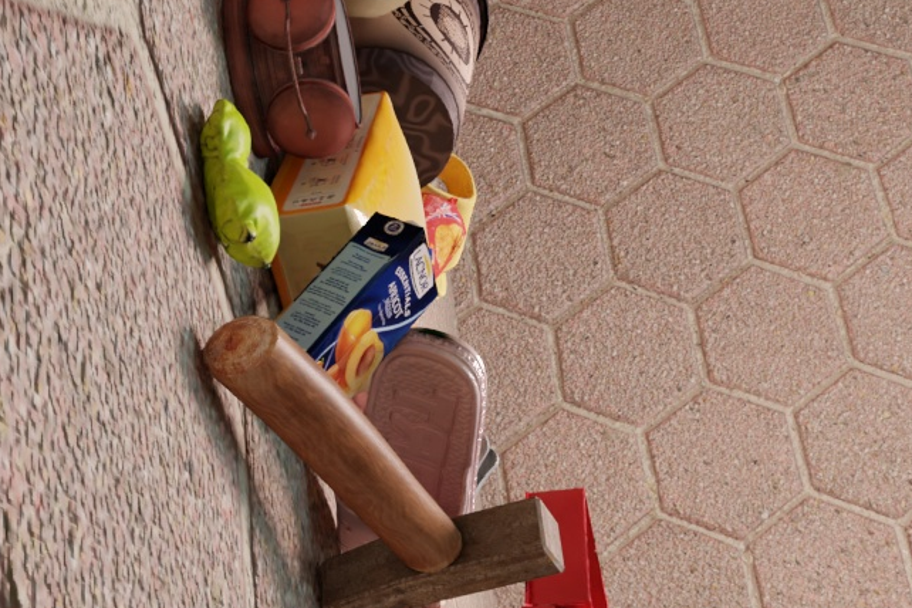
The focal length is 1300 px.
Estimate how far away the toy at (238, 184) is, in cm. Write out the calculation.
Edges: (218, 100), (265, 268)
True size ≈ 9.4 cm
Apparent size = sqrt((265 - 218)^2 + (268 - 100)^2) = 174 px
Depth = focal length * true size / apparent size = 1300 * 9.4 / 174 = 70.2 cm
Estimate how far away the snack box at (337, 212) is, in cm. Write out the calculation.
Edges: (272, 273), (421, 185)
True size ≈ 12.4 cm
Apparent size = sqrt((421 - 272)^2 + (273 - 185)^2) = 173 px
Depth = focal length * true size / apparent size = 1300 * 12.4 / 173 = 93.2 cm
